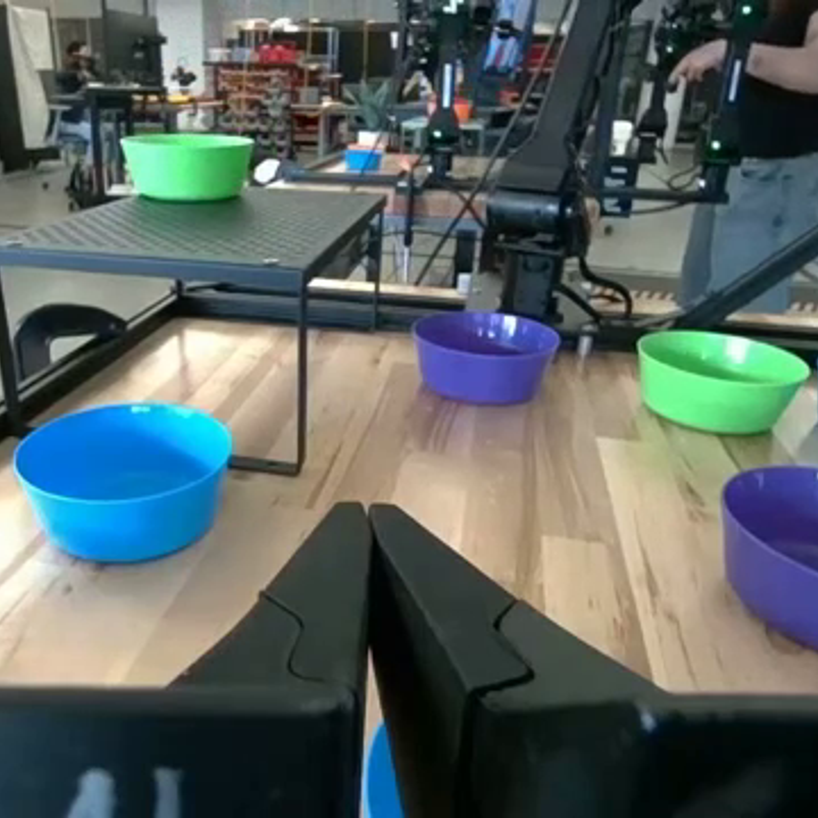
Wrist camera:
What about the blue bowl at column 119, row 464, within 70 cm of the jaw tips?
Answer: yep
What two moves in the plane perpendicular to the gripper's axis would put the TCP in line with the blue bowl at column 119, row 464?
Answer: left by 13.0 cm, down by 13.0 cm
